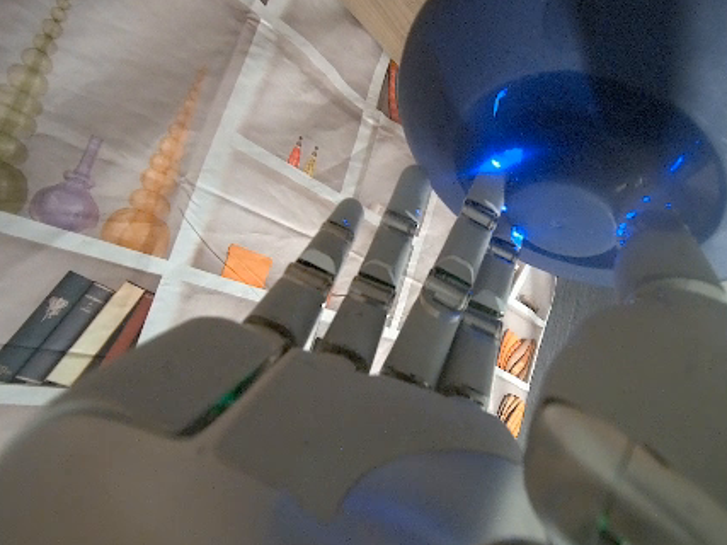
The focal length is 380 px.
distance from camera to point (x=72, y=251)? The depth of point (x=72, y=251) is 429 millimetres.
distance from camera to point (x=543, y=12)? The depth of point (x=543, y=12) is 89 millimetres.
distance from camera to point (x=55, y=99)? The depth of point (x=55, y=99) is 415 millimetres.
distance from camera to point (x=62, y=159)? The depth of point (x=62, y=159) is 420 millimetres.
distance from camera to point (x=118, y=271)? The depth of point (x=118, y=271) is 451 millimetres.
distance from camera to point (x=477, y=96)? The depth of point (x=477, y=96) is 113 millimetres.
